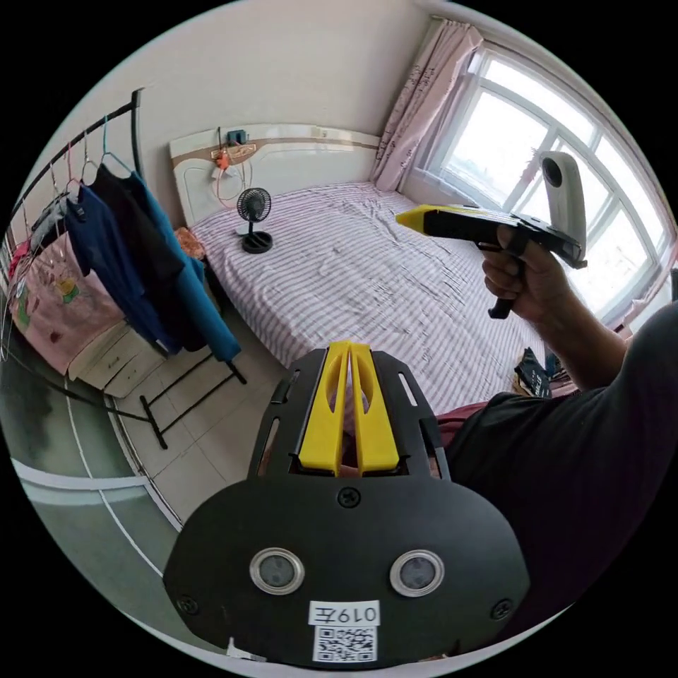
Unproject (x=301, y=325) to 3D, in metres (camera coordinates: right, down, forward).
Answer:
(-0.218, -0.092, 1.031)

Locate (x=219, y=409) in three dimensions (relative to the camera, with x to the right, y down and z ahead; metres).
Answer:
(-1.038, 0.549, 1.423)

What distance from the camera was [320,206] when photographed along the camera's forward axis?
1637mm

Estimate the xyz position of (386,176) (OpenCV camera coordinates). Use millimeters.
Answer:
(601, -2312, 2158)

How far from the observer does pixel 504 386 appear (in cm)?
121.3

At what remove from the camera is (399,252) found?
1.58m

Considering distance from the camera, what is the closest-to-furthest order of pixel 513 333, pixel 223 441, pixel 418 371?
pixel 418 371 → pixel 223 441 → pixel 513 333

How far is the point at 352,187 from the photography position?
2031mm

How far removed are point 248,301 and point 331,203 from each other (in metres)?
1.40

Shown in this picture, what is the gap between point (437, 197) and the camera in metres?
2.10

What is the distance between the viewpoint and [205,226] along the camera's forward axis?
3.832 feet

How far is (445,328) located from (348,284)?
0.74 metres

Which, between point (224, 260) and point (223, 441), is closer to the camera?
point (224, 260)

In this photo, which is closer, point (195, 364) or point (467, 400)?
point (467, 400)

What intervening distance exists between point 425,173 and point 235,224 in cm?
251.2

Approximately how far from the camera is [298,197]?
162.8cm

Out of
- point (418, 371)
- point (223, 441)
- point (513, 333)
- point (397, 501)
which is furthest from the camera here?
point (513, 333)

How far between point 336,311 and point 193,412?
1.48m

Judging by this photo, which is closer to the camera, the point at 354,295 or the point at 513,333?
the point at 354,295

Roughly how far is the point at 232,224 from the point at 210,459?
1.86m

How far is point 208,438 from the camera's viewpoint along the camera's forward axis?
129.5cm

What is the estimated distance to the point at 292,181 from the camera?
153.2cm

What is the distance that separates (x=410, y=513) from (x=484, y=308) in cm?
202.1
